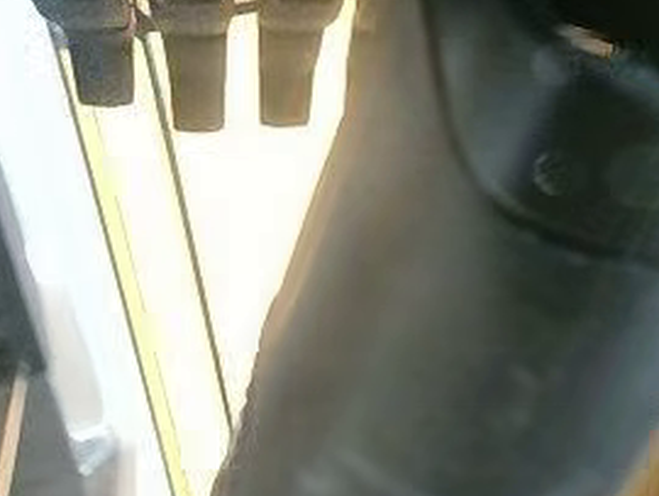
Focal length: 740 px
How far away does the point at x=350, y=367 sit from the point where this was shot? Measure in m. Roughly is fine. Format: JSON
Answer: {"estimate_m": 0.07}
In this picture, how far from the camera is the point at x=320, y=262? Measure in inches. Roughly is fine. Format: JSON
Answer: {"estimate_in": 3}
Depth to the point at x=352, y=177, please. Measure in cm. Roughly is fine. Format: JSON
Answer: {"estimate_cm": 6}
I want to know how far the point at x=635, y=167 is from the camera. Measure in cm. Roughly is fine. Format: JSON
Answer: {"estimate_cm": 5}
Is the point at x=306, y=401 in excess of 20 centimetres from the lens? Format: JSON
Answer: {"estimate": false}
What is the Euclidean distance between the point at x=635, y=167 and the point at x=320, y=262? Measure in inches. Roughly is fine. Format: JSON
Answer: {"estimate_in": 1}
